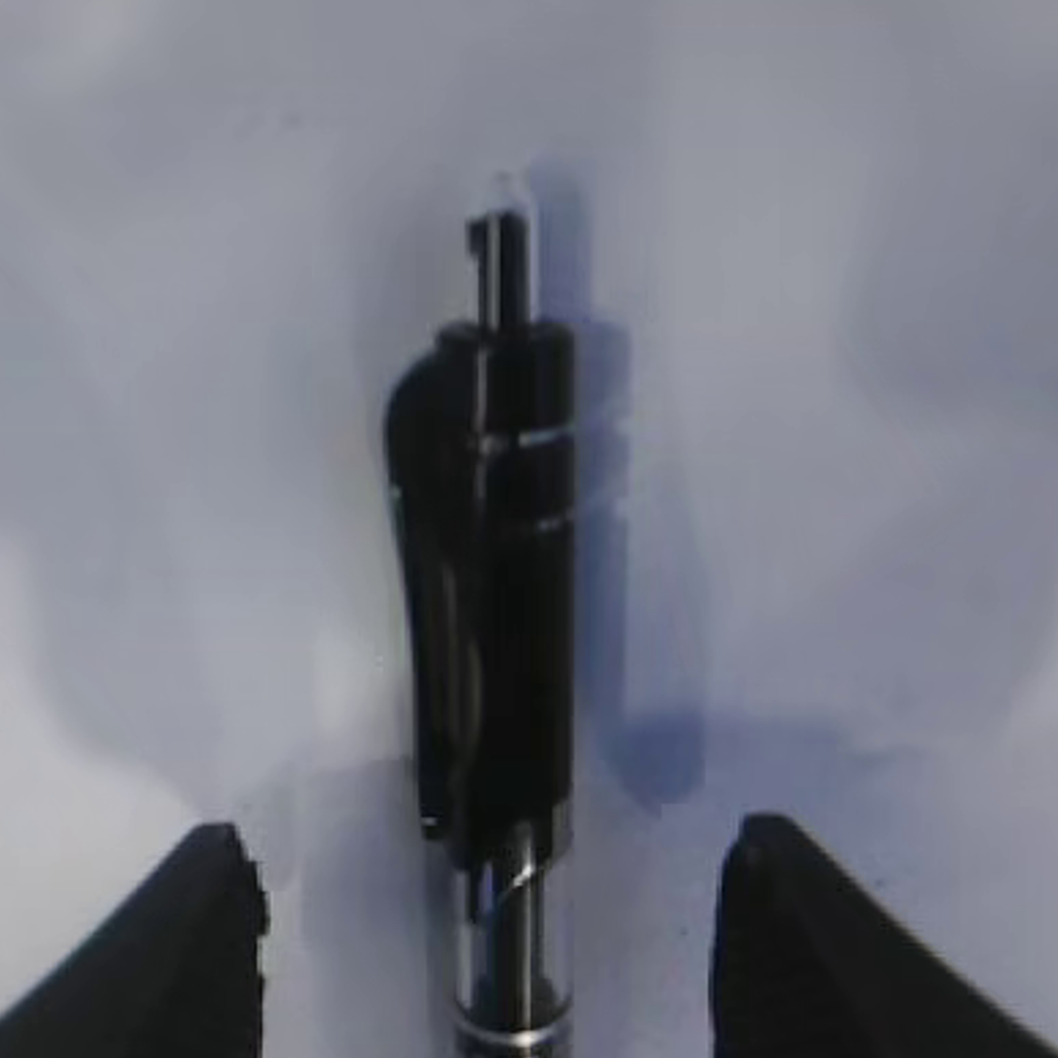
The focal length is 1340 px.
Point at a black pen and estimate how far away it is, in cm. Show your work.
Pixel: (501, 794)
Endpoints: (416, 746), (572, 746)
Apparent size = 572 - 416 = 156 px
Actual size: about 1.4 cm
Depth = focal length * actual size / apparent size = 1340 * 1.4 / 156 = 12.0 cm
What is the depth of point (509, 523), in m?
0.111
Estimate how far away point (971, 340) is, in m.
0.117
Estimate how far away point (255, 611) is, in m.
0.125
